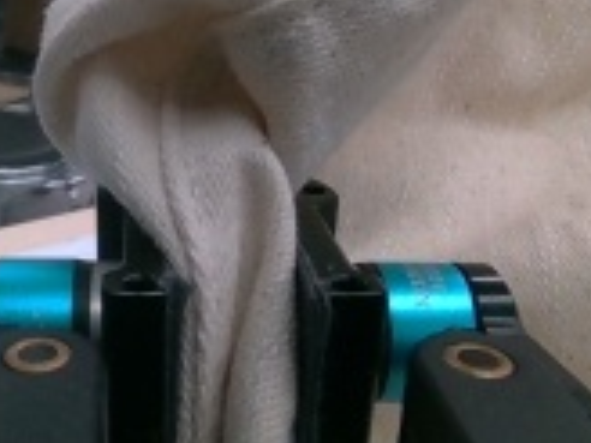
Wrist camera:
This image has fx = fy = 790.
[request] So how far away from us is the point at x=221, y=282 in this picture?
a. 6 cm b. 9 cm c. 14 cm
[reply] b
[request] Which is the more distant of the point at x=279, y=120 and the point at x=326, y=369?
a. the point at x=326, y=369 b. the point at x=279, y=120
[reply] b
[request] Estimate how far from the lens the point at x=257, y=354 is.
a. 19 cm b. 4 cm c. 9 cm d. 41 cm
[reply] c
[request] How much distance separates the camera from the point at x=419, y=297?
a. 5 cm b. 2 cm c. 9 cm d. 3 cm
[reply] c
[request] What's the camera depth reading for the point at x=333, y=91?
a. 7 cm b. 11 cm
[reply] b
